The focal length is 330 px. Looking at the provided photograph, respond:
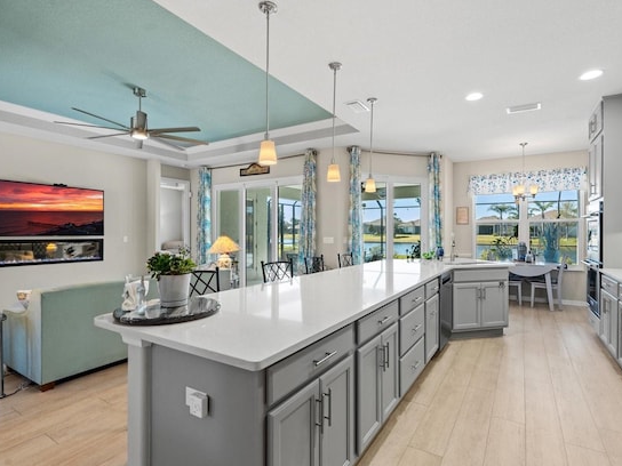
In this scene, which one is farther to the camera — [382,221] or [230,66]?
[382,221]

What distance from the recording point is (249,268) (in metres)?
7.42

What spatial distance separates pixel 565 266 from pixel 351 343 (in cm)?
579

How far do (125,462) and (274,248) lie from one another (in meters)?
4.97

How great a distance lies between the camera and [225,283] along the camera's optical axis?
4502 millimetres

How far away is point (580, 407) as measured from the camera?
95.7 inches

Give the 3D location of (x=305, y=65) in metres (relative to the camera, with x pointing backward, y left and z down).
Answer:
(-3.00, 0.04, -1.50)

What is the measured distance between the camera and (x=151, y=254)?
6.86 m

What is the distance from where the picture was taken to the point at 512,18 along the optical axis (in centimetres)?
229

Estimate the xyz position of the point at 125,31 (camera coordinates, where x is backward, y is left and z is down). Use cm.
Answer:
(-289, 156, -170)

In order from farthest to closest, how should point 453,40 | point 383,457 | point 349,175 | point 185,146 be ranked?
point 185,146
point 349,175
point 453,40
point 383,457

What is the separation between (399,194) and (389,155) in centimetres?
75

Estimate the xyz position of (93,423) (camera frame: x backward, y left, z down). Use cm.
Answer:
(-238, 150, 132)

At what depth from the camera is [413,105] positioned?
3.90m

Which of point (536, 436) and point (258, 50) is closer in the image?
point (536, 436)

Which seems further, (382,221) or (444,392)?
(382,221)

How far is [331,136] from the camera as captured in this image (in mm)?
5257

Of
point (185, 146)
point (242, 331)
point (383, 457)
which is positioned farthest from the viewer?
point (185, 146)

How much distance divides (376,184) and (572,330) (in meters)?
3.67

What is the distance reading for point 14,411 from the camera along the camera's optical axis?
2.55m

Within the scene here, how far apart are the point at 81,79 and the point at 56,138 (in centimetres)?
217

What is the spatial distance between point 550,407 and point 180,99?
5.04 m

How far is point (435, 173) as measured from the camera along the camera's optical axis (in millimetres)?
6046
